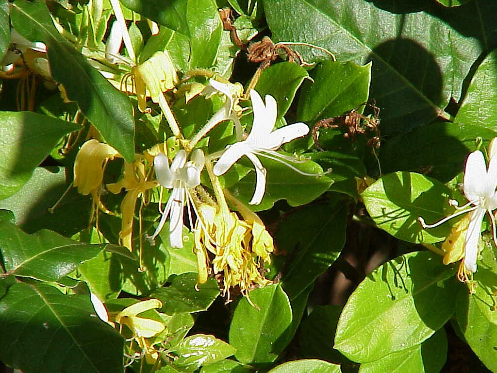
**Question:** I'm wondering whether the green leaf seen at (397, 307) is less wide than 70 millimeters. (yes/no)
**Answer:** yes

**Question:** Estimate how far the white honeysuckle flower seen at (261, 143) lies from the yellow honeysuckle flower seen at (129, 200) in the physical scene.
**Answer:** about 48 millimeters

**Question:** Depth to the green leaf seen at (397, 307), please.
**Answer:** about 303 millimeters

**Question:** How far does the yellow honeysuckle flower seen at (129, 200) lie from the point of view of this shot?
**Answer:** about 269 millimeters

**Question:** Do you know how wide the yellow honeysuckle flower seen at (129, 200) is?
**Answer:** about 15 millimeters

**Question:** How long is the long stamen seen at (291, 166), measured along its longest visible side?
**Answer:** about 26 millimeters

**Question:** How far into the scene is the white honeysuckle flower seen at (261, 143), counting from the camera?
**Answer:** about 258 millimeters

